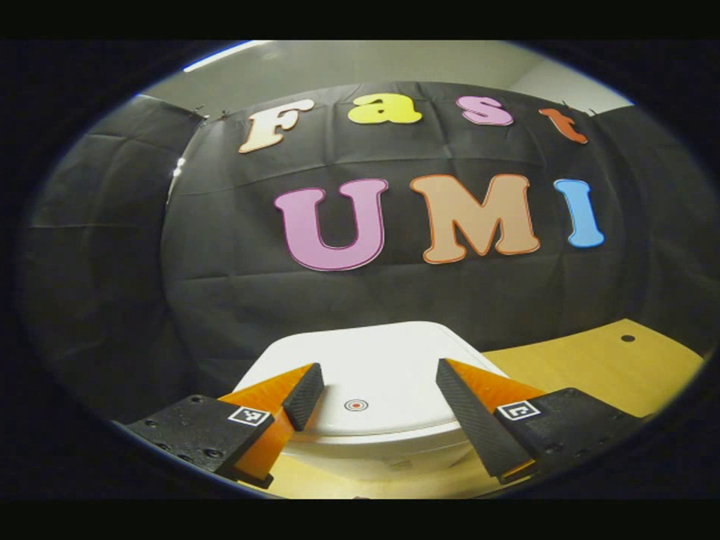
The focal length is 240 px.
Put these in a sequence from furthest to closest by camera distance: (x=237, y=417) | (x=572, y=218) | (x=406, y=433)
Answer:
(x=572, y=218)
(x=406, y=433)
(x=237, y=417)

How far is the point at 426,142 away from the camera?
21.14 inches

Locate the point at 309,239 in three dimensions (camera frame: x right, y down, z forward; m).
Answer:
(-0.137, -0.093, 0.621)

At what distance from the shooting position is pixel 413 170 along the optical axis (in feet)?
1.80

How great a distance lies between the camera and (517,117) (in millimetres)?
461

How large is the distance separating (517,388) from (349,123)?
0.75 metres

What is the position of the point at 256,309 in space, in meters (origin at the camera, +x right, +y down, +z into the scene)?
(-0.323, 0.137, 0.677)

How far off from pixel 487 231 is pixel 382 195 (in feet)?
0.96

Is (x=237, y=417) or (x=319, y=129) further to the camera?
(x=319, y=129)

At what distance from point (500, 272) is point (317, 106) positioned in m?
0.82

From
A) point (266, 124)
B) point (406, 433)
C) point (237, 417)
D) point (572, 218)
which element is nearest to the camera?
point (237, 417)

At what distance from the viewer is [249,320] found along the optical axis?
686 mm

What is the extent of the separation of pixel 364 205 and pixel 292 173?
237 millimetres

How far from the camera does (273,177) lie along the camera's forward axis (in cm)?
60.9

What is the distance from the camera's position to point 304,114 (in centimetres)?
59.4

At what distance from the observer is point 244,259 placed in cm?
65.5

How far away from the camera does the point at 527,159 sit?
18.83 inches

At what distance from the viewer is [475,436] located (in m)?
0.06

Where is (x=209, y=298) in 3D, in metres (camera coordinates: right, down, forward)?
(-0.515, 0.106, 0.683)

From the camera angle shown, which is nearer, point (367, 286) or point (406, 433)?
point (406, 433)

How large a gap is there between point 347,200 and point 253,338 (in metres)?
0.57

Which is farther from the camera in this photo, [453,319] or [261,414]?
[453,319]

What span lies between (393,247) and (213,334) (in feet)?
2.33
